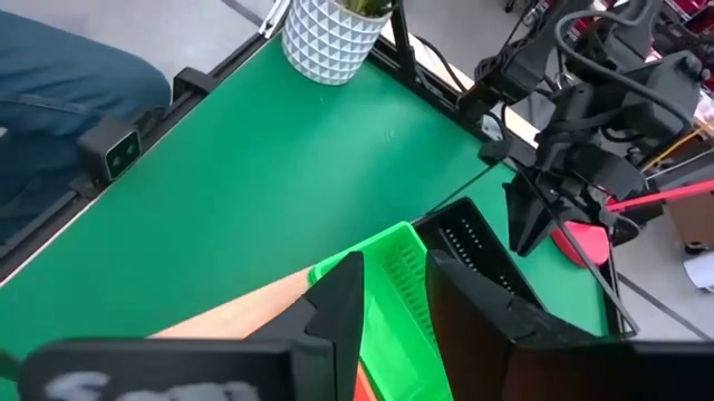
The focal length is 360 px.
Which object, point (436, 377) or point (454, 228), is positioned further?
point (454, 228)

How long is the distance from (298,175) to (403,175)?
0.554 feet

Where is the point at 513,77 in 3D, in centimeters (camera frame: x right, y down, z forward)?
(24.4, -19.7, 56.6)

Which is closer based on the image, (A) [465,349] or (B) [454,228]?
(A) [465,349]

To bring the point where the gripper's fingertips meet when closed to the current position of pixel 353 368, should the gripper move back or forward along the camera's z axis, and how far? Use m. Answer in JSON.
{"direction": "back", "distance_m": 0.030}

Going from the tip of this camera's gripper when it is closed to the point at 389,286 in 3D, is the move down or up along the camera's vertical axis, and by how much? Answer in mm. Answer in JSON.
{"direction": "down", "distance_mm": 66}

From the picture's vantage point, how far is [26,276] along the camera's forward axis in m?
0.28

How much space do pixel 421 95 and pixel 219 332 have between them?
0.53 metres

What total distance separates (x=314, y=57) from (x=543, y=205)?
1.183ft

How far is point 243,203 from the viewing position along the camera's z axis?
39.3 cm

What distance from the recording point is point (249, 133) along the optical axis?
1.452ft

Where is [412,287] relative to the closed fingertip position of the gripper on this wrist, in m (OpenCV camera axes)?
(0.040, 0.064, 0.238)

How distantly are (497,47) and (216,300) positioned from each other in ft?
11.70

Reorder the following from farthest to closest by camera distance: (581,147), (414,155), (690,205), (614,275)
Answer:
1. (690,205)
2. (614,275)
3. (414,155)
4. (581,147)

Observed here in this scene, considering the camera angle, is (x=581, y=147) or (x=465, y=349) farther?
(x=581, y=147)

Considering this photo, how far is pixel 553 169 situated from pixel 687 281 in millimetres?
3326

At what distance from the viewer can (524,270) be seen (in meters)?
0.57

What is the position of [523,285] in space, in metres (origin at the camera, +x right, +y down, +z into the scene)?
(0.179, 0.091, 0.391)

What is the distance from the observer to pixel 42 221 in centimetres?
29.8

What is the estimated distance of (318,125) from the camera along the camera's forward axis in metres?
0.51

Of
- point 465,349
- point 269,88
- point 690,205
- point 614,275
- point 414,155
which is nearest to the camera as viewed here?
point 465,349

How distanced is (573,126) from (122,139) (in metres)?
0.45

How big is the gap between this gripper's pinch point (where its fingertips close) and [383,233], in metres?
0.21

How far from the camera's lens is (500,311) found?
67 mm

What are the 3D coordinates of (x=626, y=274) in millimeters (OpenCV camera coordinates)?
(1764, 477, 2358)

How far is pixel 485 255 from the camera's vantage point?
0.41 m

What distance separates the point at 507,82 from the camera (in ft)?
1.91
